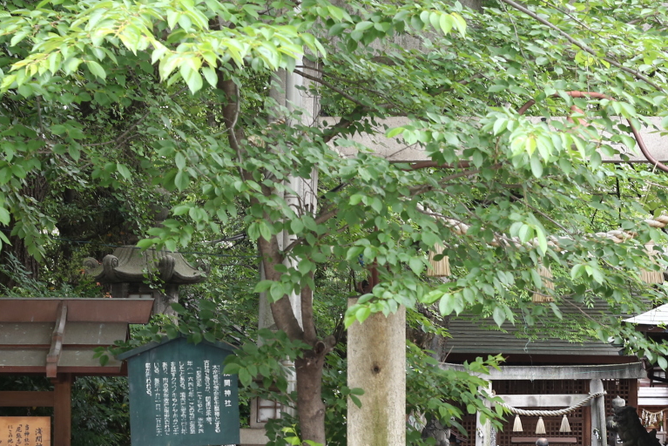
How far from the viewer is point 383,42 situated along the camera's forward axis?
29.3ft

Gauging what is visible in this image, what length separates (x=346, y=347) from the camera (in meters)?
8.72

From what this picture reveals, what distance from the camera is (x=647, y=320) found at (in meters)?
11.9

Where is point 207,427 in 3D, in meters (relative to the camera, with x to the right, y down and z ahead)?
(-0.91, 1.47, 8.10)

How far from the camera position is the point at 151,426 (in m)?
8.12

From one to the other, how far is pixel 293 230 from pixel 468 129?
129cm

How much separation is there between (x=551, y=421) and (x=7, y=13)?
77.0 ft

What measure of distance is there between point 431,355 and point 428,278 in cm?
154

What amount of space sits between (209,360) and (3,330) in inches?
63.6

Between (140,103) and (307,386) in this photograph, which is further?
(140,103)

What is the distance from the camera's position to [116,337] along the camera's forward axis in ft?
27.5

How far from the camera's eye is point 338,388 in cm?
840

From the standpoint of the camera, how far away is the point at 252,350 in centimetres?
781

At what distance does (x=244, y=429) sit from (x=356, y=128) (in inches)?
127

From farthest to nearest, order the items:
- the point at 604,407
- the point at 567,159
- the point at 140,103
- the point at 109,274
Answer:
the point at 604,407
the point at 109,274
the point at 140,103
the point at 567,159

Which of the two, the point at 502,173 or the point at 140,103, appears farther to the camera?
the point at 140,103

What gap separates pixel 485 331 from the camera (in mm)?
23400

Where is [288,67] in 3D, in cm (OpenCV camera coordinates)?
(-25, -85, 633)

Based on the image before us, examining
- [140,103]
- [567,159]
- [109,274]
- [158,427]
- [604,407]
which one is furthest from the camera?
[604,407]

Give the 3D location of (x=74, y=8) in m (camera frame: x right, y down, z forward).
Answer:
(-1.46, -1.20, 6.56)

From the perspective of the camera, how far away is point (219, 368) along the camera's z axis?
8.16 m

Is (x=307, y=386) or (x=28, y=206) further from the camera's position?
(x=28, y=206)

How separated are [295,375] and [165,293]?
10.2 ft
